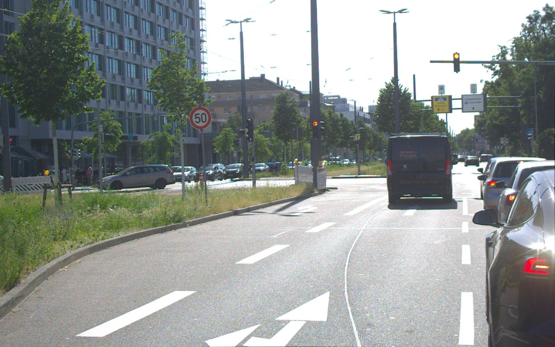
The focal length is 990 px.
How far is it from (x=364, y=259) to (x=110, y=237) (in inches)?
211

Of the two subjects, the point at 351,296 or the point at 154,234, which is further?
the point at 154,234

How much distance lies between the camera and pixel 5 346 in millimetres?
8144

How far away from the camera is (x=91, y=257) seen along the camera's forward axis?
15169 millimetres

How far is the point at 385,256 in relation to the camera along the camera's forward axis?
15.1 metres

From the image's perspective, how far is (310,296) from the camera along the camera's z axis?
35.9 ft

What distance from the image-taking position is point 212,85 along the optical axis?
32.7m

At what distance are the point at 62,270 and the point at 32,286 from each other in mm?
2163

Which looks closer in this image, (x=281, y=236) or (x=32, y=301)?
(x=32, y=301)

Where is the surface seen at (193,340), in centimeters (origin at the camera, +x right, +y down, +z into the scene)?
(-69, 143, 838)

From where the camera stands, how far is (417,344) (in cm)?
813

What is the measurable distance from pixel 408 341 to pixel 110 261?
7.33m

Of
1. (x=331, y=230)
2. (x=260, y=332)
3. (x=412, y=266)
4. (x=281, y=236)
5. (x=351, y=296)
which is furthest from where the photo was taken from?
(x=331, y=230)

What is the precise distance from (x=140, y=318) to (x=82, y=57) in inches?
580

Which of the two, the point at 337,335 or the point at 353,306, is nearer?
the point at 337,335

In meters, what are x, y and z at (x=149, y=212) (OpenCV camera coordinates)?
(-2.94, 0.97, 23.13)

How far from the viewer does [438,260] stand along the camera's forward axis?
14.6 metres

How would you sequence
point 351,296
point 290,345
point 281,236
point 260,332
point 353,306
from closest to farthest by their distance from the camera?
1. point 290,345
2. point 260,332
3. point 353,306
4. point 351,296
5. point 281,236

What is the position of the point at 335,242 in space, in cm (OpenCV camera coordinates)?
(107, 128, 1760)

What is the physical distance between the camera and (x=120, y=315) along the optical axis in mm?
9778

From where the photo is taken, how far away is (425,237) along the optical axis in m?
18.5

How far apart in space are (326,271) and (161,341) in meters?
5.11

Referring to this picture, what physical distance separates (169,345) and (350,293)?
347 centimetres
